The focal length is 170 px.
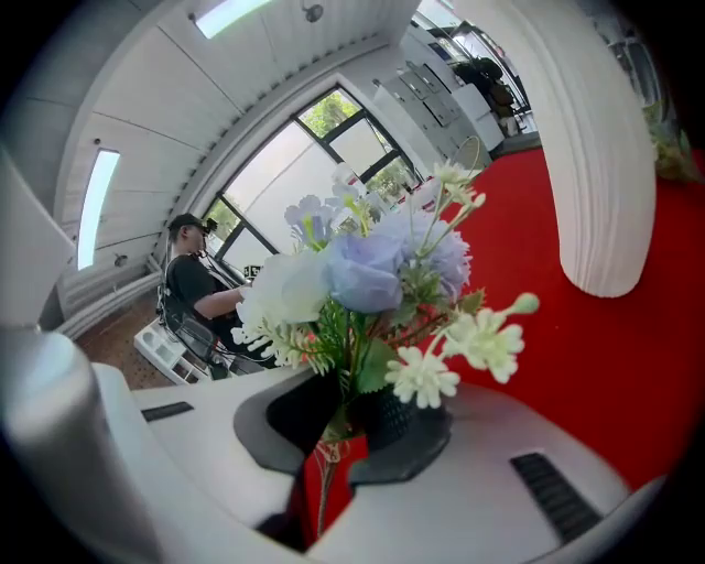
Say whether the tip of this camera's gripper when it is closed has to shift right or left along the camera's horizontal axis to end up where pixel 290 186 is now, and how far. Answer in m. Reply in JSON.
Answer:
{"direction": "left", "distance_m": 0.932}

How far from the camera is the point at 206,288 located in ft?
1.946

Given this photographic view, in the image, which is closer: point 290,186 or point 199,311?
point 199,311

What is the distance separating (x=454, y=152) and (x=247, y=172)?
10.219 ft

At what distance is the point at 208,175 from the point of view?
5.859 ft

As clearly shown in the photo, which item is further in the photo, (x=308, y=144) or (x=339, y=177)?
(x=308, y=144)

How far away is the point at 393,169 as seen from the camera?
253.3cm

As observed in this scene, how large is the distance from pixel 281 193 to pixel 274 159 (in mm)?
577

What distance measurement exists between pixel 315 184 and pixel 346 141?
2.864 ft

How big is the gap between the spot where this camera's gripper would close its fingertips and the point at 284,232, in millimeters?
2841

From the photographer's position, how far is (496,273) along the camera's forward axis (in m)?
0.171

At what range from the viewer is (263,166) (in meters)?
2.208

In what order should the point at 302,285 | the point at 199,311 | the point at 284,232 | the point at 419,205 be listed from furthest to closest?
the point at 284,232
the point at 419,205
the point at 199,311
the point at 302,285

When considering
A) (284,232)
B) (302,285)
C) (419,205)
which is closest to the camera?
(302,285)

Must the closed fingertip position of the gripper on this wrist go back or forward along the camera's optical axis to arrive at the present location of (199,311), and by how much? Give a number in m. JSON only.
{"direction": "forward", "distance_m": 0.466}

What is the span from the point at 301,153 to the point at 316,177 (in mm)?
470

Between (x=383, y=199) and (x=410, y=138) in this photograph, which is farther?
(x=383, y=199)

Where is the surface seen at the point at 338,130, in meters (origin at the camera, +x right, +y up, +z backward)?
(-0.164, 2.300, -2.110)

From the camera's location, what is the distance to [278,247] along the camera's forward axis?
2.675 metres

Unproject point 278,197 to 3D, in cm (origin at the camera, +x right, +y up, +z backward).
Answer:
(-114.3, 127.9, -241.7)

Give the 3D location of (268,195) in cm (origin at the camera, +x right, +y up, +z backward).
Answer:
(-130.7, 131.8, -238.1)

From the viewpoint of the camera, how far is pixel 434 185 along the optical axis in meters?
2.060

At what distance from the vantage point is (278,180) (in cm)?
232.0

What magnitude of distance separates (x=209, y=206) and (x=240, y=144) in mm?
1182

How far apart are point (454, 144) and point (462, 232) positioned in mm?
2522

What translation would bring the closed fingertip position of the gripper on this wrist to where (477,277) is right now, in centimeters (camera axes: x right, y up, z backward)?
(18.0, 5.3, -8.6)

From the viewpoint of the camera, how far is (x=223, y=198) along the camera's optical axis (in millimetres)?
2198
